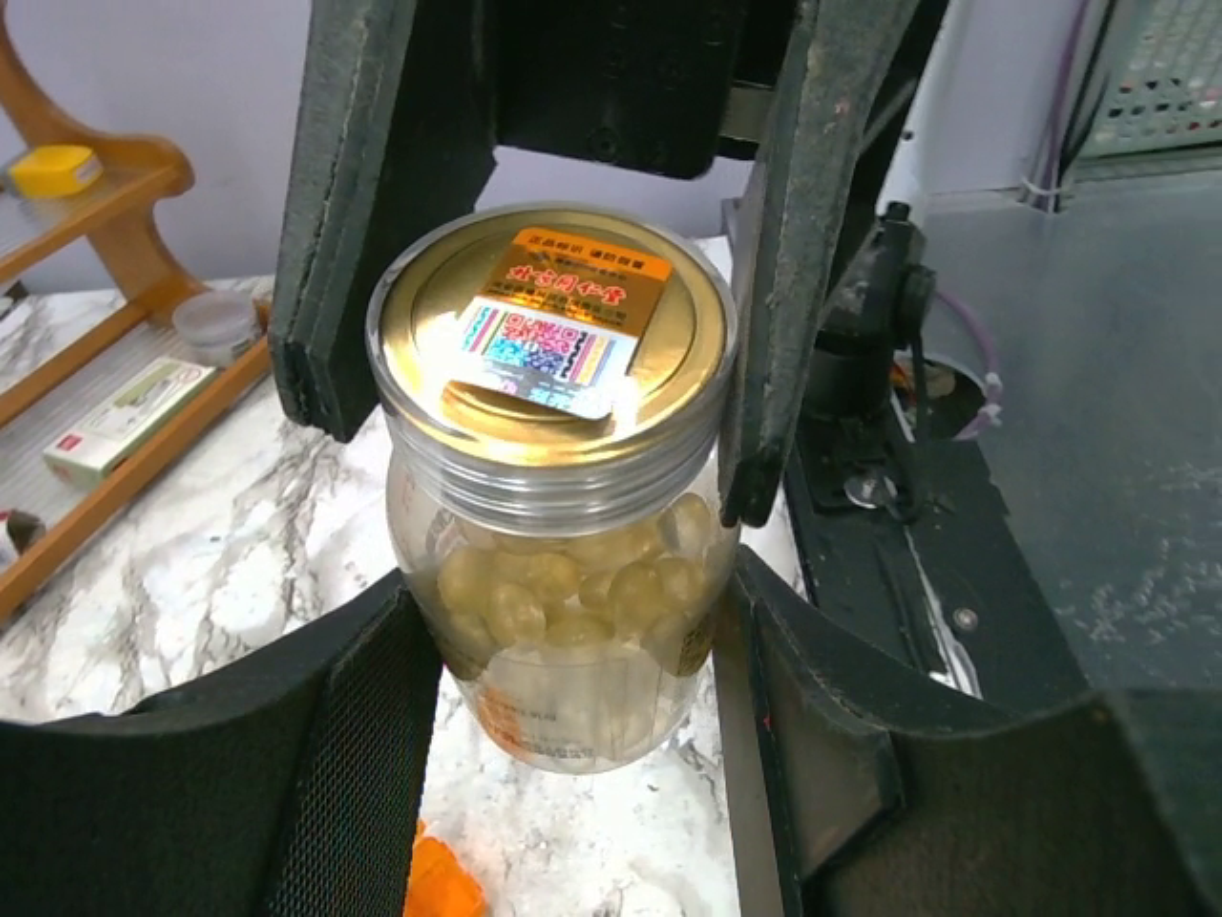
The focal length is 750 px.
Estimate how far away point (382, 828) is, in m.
0.101
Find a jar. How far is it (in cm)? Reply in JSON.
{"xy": [554, 342], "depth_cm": 7.4}
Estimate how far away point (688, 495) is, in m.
0.089
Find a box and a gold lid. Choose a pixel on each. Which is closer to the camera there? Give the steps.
Box: pixel (111, 430), depth ≈ 51.5 cm
Gold lid: pixel (684, 348), depth ≈ 7.5 cm
Depths: 7.5 < 51.5
Closer: gold lid
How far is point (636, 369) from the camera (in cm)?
7.3
